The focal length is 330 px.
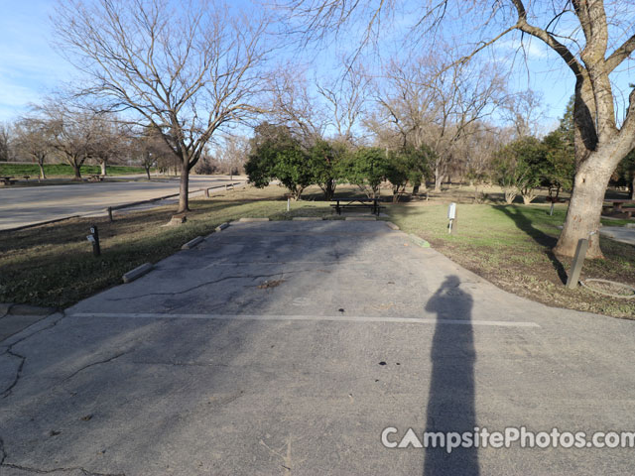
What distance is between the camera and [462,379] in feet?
9.71

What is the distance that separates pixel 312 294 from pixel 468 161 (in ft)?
190

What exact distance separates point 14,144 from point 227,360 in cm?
7787

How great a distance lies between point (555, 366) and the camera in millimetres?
3204

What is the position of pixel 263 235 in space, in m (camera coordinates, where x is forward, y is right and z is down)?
(9.31, -1.56, -0.08)

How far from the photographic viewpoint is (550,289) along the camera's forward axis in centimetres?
533

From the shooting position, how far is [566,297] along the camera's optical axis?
5.01 meters

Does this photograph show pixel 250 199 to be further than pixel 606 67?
Yes

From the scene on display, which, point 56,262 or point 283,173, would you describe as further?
point 283,173

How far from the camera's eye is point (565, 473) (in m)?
2.06

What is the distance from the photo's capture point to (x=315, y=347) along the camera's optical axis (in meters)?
3.48

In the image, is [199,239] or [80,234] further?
[80,234]

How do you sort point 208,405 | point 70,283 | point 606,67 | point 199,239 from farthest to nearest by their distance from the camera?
point 199,239 → point 606,67 → point 70,283 → point 208,405

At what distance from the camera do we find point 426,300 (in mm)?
4801

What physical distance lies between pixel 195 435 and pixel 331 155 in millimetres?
20770

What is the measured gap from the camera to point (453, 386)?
113 inches

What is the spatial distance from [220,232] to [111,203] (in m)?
13.8

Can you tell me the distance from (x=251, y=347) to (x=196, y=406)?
952mm

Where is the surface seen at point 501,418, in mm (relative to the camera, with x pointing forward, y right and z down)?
(2486, 1375, 1355)

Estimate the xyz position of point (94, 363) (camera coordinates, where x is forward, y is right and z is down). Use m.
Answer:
(3.11, -2.17, 1.22)

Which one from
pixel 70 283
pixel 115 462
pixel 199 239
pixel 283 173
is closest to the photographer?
pixel 115 462

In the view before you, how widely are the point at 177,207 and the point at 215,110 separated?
6.01 m

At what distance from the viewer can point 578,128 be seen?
699cm
